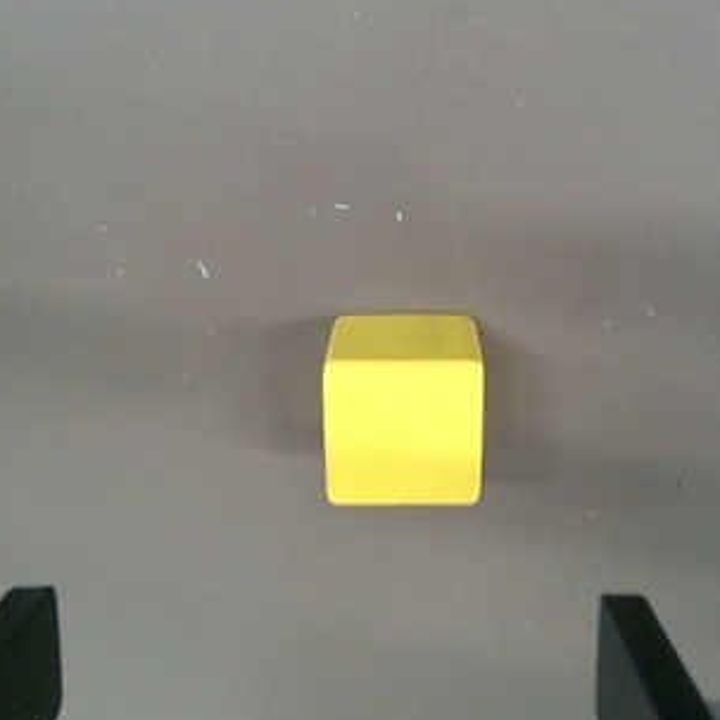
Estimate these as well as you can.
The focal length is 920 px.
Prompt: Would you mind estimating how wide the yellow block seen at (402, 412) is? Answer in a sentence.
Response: For the yellow block seen at (402, 412), the width is 0.050 meters.

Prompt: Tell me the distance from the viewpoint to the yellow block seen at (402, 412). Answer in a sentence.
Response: Along the camera's viewing axis, the yellow block seen at (402, 412) is 0.288 meters out.

